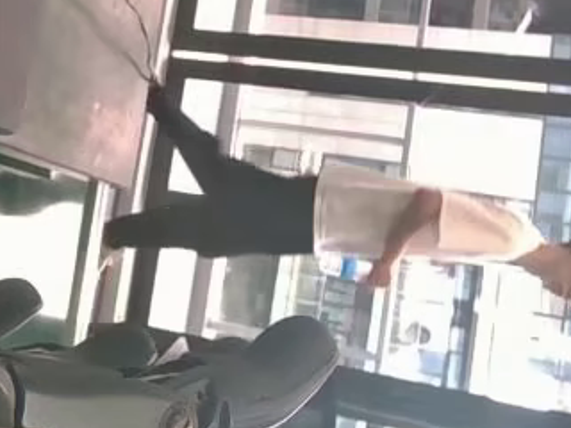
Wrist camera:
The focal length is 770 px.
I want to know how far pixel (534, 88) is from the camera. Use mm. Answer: The camera is 1604 millimetres from pixel (534, 88).
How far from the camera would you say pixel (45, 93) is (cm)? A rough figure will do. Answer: The camera is 49 centimetres from pixel (45, 93).
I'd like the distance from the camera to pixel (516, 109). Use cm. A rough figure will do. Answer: Looks like 161 centimetres.
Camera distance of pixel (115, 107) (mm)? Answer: Depth: 617 millimetres.
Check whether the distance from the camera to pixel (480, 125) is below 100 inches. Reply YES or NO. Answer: YES
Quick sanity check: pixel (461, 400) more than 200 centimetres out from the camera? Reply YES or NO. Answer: NO
